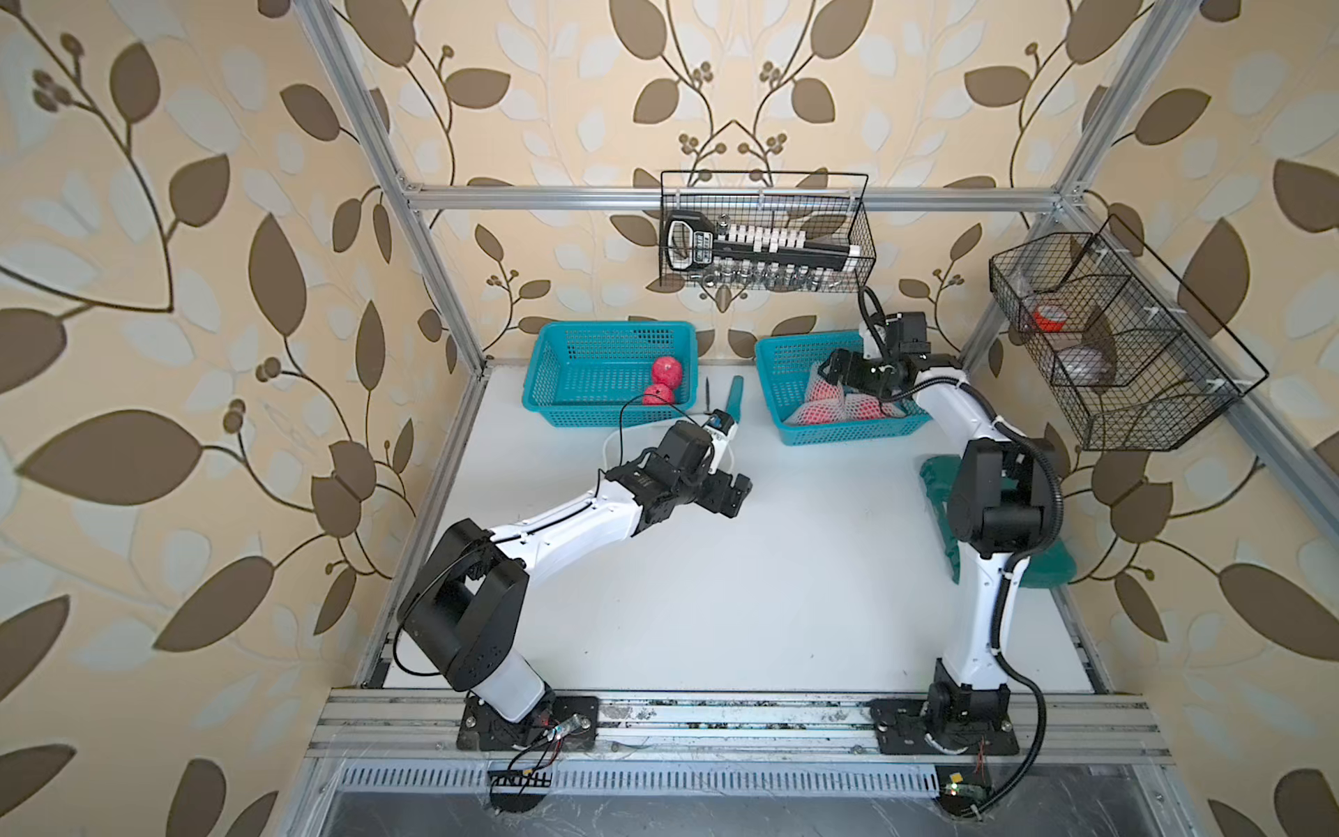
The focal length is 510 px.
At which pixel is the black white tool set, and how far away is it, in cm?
(694, 240), 85.1 cm
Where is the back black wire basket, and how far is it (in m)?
(748, 232), 0.829 m
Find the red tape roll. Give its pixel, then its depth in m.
(1050, 318), 0.821 m
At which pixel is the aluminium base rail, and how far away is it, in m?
(1105, 725), 0.764 m
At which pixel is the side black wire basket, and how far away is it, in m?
(1131, 363), 0.750 m
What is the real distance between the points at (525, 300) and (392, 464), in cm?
43.3
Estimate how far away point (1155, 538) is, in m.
0.762
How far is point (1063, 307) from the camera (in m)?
0.898
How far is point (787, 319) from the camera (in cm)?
116.1
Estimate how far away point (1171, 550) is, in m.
0.737
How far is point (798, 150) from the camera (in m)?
0.881
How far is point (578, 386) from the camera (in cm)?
119.2
